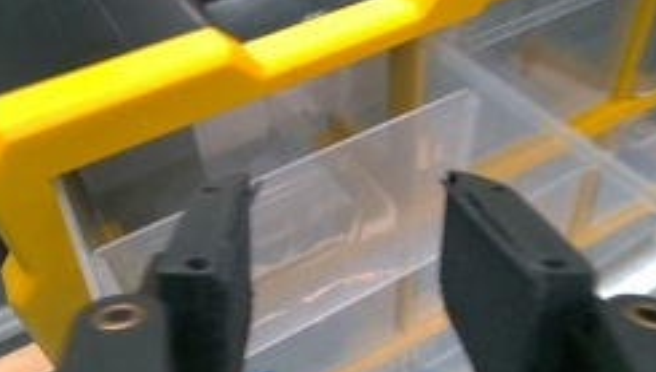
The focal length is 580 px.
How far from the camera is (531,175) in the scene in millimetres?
163

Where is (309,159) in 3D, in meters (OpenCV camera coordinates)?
(-0.005, -0.007, 0.153)

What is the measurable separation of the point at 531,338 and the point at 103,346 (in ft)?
0.174

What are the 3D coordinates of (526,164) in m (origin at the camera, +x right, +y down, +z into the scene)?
(0.054, -0.006, 0.164)

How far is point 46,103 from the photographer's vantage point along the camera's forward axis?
134 mm

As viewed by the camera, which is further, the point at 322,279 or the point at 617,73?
the point at 617,73

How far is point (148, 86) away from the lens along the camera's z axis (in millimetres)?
141

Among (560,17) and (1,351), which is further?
(1,351)

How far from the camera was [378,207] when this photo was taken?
177mm

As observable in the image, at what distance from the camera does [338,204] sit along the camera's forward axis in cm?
16.8

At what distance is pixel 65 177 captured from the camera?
152 millimetres

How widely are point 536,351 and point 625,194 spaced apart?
76 millimetres

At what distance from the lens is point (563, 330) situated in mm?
76

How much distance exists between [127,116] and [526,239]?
100 millimetres

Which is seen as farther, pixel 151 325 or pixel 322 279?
pixel 322 279

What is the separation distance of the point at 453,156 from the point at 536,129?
3.0cm

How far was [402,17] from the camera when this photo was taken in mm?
173

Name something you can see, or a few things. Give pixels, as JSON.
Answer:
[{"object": "clear drawer", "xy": [346, 202]}]
